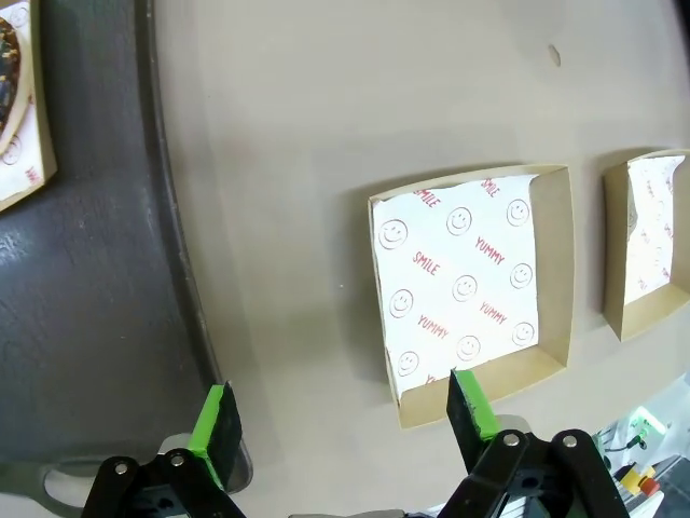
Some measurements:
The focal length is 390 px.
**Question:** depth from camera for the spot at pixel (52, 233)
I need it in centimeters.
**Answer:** 18.1cm

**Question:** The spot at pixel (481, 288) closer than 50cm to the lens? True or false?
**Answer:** True

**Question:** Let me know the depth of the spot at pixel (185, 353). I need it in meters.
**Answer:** 0.213m

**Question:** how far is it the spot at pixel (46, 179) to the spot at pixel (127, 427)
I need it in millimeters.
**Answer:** 164mm

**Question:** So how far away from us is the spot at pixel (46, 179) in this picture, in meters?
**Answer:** 0.160m

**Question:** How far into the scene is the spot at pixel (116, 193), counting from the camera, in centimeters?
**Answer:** 18.5cm

